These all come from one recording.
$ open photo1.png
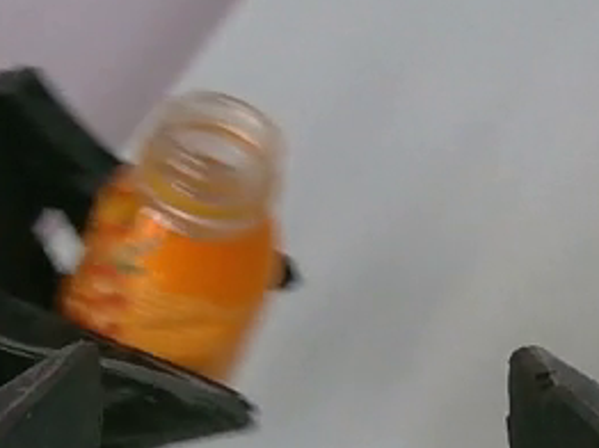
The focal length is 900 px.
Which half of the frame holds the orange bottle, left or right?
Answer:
Left
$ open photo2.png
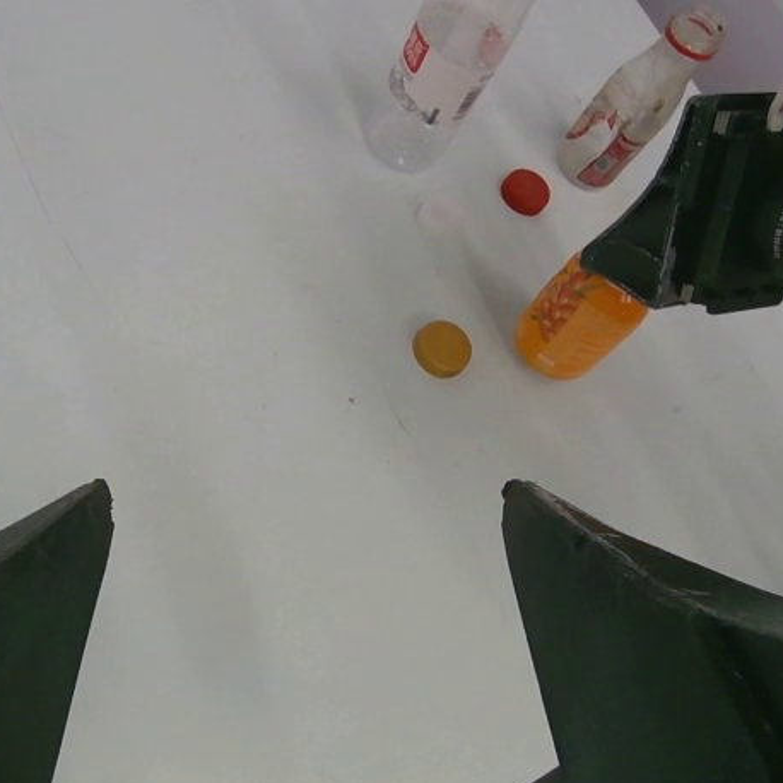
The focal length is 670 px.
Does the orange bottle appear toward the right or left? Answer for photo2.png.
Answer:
Right
